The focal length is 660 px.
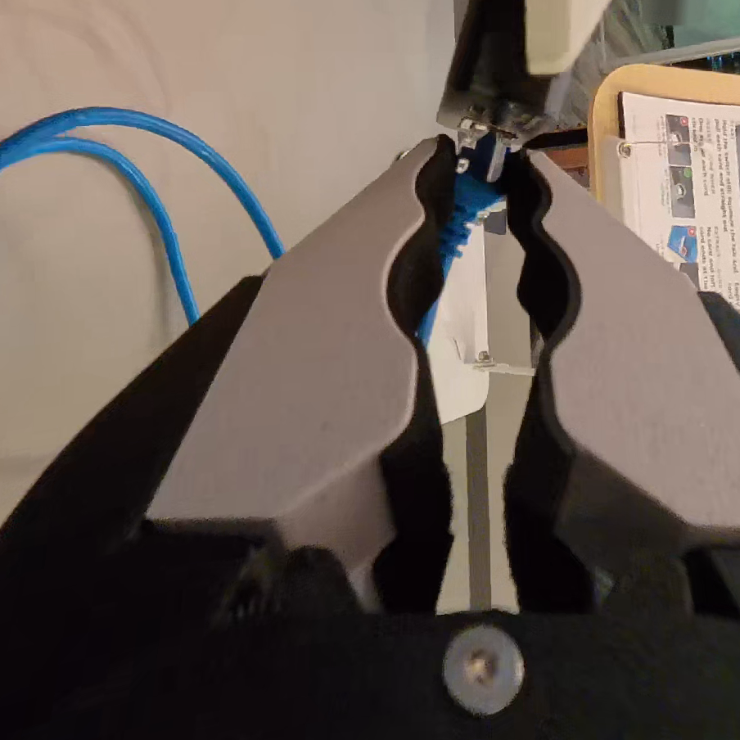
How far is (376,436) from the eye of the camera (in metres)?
0.076

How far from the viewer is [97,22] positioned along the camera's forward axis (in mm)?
294

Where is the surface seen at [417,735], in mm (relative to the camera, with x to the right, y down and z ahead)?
(4, 24, 53)

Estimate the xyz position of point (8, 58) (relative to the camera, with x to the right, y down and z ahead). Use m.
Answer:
(-0.140, -0.126, 0.266)

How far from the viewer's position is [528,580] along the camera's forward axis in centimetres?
57.4

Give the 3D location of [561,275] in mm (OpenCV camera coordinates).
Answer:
(29, -14, 93)

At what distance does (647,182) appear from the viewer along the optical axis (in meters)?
0.453

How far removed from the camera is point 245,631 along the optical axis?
0.060 m

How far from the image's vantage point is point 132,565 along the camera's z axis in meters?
0.070

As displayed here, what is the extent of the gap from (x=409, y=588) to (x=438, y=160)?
1.269 feet

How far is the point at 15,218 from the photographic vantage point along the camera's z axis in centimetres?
27.8

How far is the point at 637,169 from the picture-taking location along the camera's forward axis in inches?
17.64

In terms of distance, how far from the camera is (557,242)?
0.315ft
